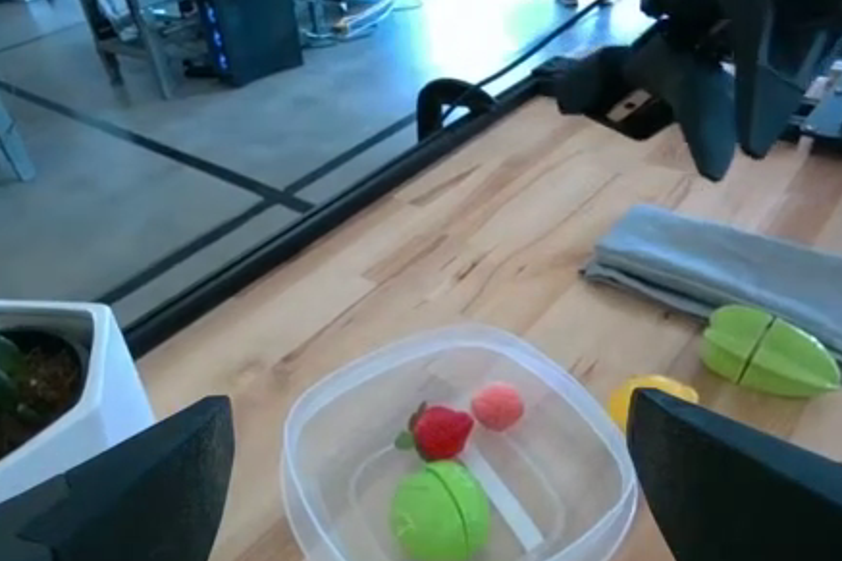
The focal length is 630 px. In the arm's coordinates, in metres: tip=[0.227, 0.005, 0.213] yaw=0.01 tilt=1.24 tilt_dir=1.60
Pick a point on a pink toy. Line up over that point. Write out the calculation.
Pink toy: pixel (494, 401)
Where the gripper would land: below the image
Error right in the image ≈ 0.054 m
Error up in the image ≈ 0.195 m
Image right, in the arm's axes = (cos(yaw), sin(yaw)) = (cos(0.01), sin(0.01)) = (1.000, 0.010)
Image up, in the arm's axes = (-sin(yaw), cos(yaw)) = (-0.010, 1.000)
Move = error right × image right + error up × image up = 0.054 × (1.000, 0.010) + 0.195 × (-0.010, 1.000) = (0.052, 0.196) m
New position = tip + move = (0.227, 0.005) + (0.052, 0.196) = (0.279, 0.201) m
Distance to move = √(0.052² + 0.196²) = 0.203 m
Lined up before the move (within 0.02 m)? 0.203 ≥ 0.02, so no
